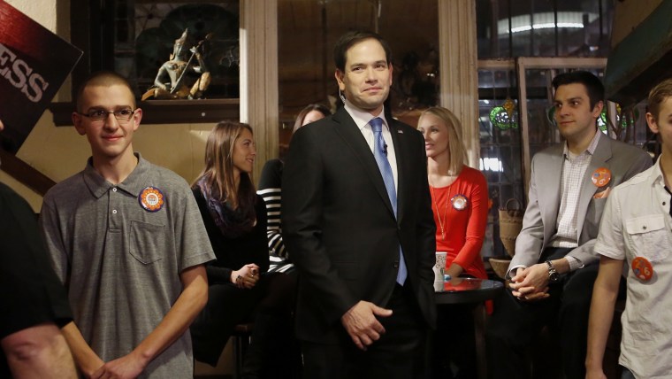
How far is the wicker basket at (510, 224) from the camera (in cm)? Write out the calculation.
Endpoints: (510, 198), (510, 257)
Actual span ≈ 37.8 cm
Span in the image = 257 - 198 = 59 px
Focal length ≈ 730 px
Depth = focal length × actual span / span in the image = 730 × 37.8 / 59 = 467.7 cm
